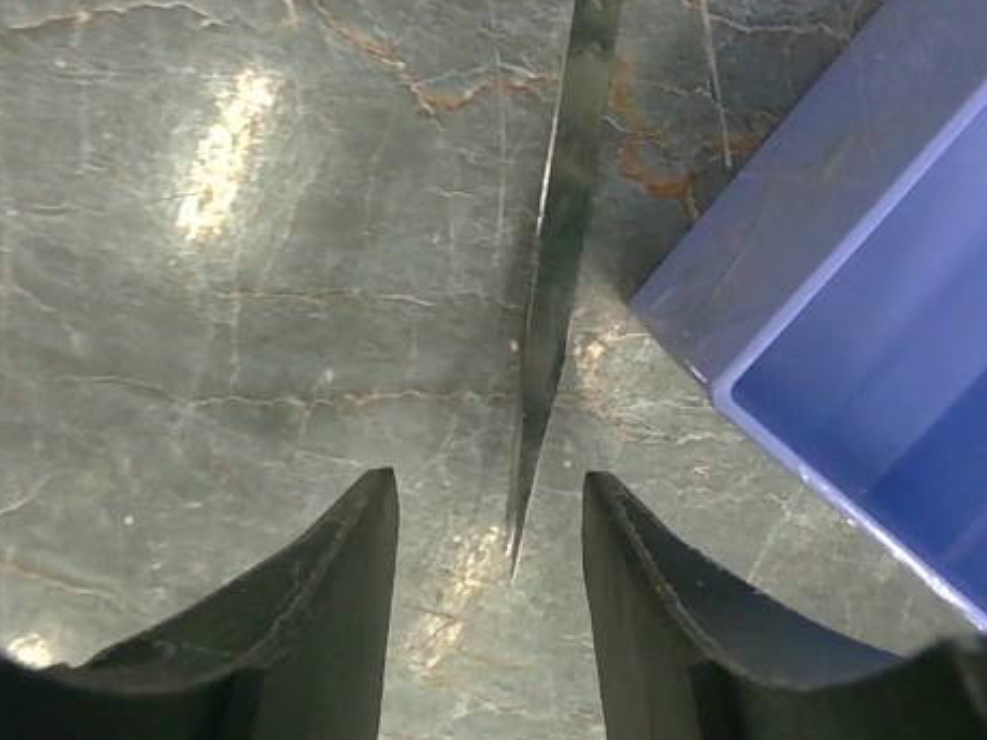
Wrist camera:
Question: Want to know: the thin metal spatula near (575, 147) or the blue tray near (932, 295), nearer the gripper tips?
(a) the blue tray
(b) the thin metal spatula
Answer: (b)

